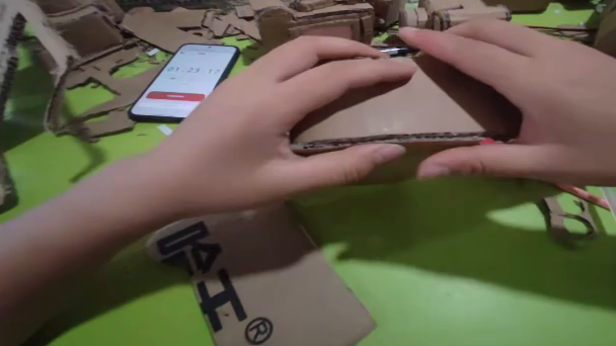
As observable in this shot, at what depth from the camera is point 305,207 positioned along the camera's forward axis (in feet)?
0.926

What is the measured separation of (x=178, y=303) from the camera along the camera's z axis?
0.825ft

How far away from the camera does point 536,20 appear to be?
15.50 inches

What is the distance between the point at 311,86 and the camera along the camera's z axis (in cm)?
12.1

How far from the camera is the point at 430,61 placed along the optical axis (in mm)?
136

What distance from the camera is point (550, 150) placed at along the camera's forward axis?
0.382ft

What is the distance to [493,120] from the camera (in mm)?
133

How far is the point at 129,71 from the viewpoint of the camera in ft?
1.339

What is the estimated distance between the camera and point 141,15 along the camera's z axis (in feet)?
1.506
